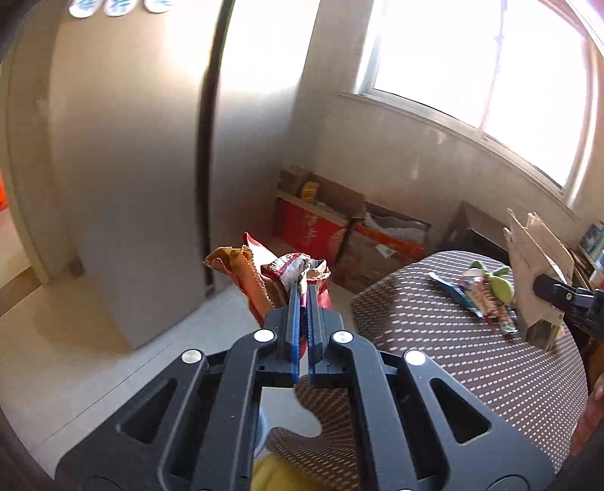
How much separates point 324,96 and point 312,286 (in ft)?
4.224

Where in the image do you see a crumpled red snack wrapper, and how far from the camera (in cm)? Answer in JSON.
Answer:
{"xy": [298, 272], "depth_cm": 13.1}

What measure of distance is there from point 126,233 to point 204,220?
292 mm

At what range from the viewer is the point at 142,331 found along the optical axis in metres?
0.638

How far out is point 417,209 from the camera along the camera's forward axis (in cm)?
113.5

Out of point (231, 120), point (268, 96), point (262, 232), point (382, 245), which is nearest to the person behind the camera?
point (231, 120)

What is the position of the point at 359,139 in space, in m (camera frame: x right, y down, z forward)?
(0.299, -0.500, 1.153)

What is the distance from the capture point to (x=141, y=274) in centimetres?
57.2

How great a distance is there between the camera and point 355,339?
0.074 m

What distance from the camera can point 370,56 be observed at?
0.981 m

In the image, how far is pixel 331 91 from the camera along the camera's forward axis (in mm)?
1099

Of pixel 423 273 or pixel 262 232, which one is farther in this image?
pixel 262 232

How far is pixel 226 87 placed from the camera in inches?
21.14

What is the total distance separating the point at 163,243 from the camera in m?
0.613

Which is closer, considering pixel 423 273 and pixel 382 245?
pixel 423 273

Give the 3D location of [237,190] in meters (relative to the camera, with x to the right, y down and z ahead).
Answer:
(-0.242, -0.157, 0.823)

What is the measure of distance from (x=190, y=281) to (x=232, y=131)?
556 millimetres

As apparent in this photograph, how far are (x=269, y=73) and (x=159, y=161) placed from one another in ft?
1.522
